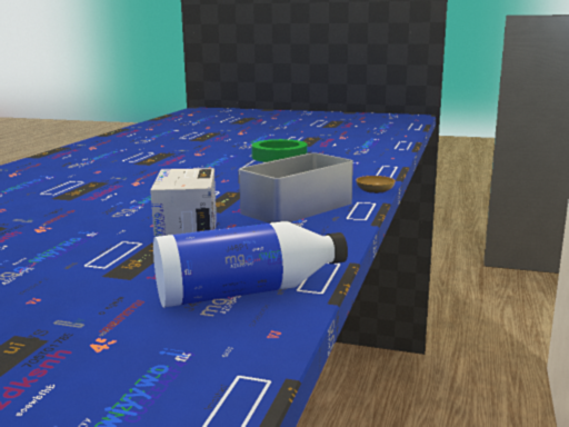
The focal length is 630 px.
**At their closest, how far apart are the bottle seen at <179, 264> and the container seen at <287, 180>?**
16 centimeters

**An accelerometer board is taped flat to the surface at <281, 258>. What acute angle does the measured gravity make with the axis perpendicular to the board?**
73°

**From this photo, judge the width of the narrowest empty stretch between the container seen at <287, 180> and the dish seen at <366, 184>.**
4 centimeters

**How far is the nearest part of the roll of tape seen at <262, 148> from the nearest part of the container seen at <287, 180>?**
21 centimeters

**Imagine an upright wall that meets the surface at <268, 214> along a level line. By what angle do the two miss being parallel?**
0°

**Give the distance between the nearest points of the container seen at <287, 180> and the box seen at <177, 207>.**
4 centimeters

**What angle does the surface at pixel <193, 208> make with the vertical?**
0°

